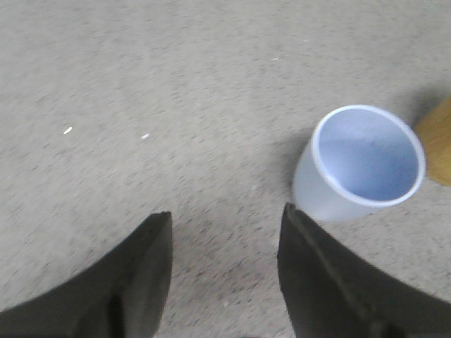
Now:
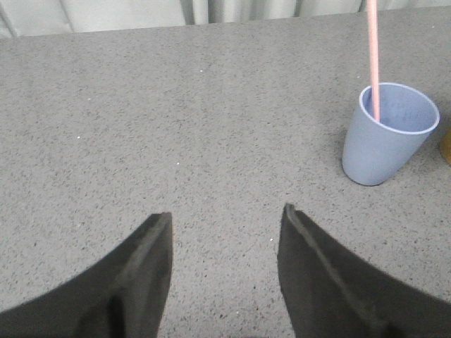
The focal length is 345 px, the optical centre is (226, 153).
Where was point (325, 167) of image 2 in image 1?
[272, 200]
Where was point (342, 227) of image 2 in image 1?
hidden
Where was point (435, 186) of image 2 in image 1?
[405, 205]
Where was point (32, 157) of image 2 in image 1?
out of view
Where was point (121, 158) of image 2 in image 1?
out of view
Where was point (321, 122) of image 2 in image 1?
[264, 126]
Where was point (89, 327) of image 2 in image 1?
on the gripper
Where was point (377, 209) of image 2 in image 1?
hidden
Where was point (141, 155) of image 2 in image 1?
[14, 226]
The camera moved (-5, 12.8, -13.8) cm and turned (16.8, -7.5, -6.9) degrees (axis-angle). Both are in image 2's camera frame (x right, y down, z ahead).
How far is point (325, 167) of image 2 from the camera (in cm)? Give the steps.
Same point in image 1: (272, 200)
Lens distortion: small
Corrected for the turn = (272, 200) rotated by (-16.8, 7.5, 6.9) degrees = (312, 323)
Shift in y = 323 - 167 = 156 px
Pixels from centre = 323 - 153 = 170 px
Depth = (focal length · move down - pixels from centre · move ahead) / shift = (345 · 12.8 - 170 · (-13.8)) / 156 = (4416 - (-2346)) / 156 = 6762 / 156 = 43.3 cm
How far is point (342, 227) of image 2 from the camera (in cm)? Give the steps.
Same point in image 1: hidden, so can't triangulate
Estimated depth ≈ 38.0 cm
